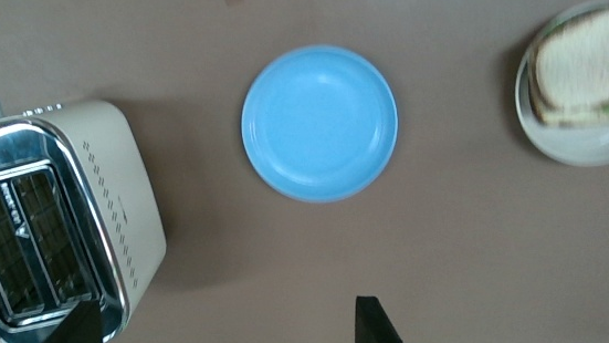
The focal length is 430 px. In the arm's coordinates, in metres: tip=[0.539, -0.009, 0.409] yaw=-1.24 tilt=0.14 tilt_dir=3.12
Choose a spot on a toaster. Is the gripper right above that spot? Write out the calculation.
Toaster: pixel (42, 190)
Where the gripper would land: (265, 125)
Error right in the picture: about -0.215 m
Error up in the picture: about -0.035 m
Picture right, in the arm's axes = (cos(yaw), sin(yaw)) = (cos(-1.24), sin(-1.24)) = (0.325, -0.946)
Picture up, in the arm's axes = (-sin(yaw), cos(yaw)) = (0.946, 0.325)
Move = error right * picture right + error up * picture up = -0.215 * (0.325, -0.946) + (-0.035) * (0.946, 0.325) = (-0.103, 0.192) m
Target = tip + move = (0.539, -0.009) + (-0.103, 0.192) = (0.436, 0.183) m
Length of the move = sqrt((-0.103)^2 + 0.192^2) = 0.218 m
Lined up (within 0.02 m)? 0.218 >= 0.02, so no
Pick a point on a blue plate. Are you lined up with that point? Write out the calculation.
Blue plate: pixel (319, 113)
Where the gripper would land: (265, 125)
Error right in the picture: about 0.072 m
Error up in the picture: about 0.015 m
Picture right, in the arm's axes = (cos(yaw), sin(yaw)) = (cos(-1.24), sin(-1.24)) = (0.325, -0.946)
Picture up, in the arm's axes = (-sin(yaw), cos(yaw)) = (0.946, 0.325)
Move = error right * picture right + error up * picture up = 0.072 * (0.325, -0.946) + 0.015 * (0.946, 0.325) = (0.038, -0.063) m
Target = tip + move = (0.539, -0.009) + (0.038, -0.063) = (0.577, -0.072) m
Length of the move = sqrt(0.038^2 + (-0.063)^2) = 0.074 m
Lined up (within 0.02 m)? 0.074 >= 0.02, so no
